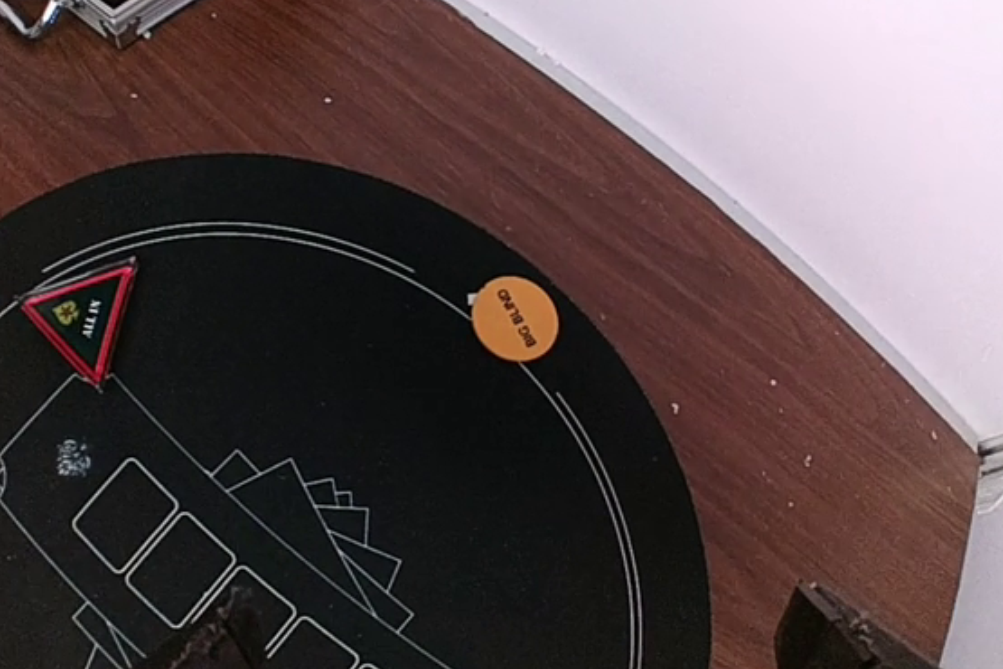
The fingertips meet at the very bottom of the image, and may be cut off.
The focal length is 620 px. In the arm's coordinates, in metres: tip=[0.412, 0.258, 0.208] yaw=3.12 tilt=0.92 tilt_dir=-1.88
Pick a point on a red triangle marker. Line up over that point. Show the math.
Red triangle marker: at (78, 313)
Going straight down, the gripper lands at: (382, 603)
Offset right in the picture ≈ -0.165 m
Offset up in the picture ≈ 0.118 m
Picture right, in the arm's axes = (cos(yaw), sin(yaw)) = (cos(3.12), sin(3.12)) = (-1.000, 0.022)
Picture up, in the arm's axes = (-sin(yaw), cos(yaw)) = (-0.022, -1.000)
Move = offset right × picture right + offset up × picture up = -0.165 × (-1.000, 0.022) + 0.118 × (-0.022, -1.000) = (0.162, -0.122) m
New position = tip + move = (0.412, 0.258) + (0.162, -0.122) = (0.574, 0.136) m
Length of the move = √(0.162² + (-0.122)²) = 0.203 m
Lined up before the move (within 0.02 m)? 0.203 ≥ 0.02, so no
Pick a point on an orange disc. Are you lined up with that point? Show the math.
Orange disc: at (515, 313)
Going straight down, the gripper lands at: (382, 603)
Offset right in the picture ≈ 0.063 m
Offset up in the picture ≈ 0.151 m
Picture right, in the arm's axes = (cos(yaw), sin(yaw)) = (cos(3.12), sin(3.12)) = (-1.000, 0.022)
Picture up, in the arm's axes = (-sin(yaw), cos(yaw)) = (-0.022, -1.000)
Move = offset right × picture right + offset up × picture up = 0.063 × (-1.000, 0.022) + 0.151 × (-0.022, -1.000) = (-0.066, -0.150) m
New position = tip + move = (0.412, 0.258) + (-0.066, -0.150) = (0.346, 0.108) m
Length of the move = √((-0.066)² + (-0.150)²) = 0.164 m
Lined up (within 0.02 m)? 0.164 ≥ 0.02, so no
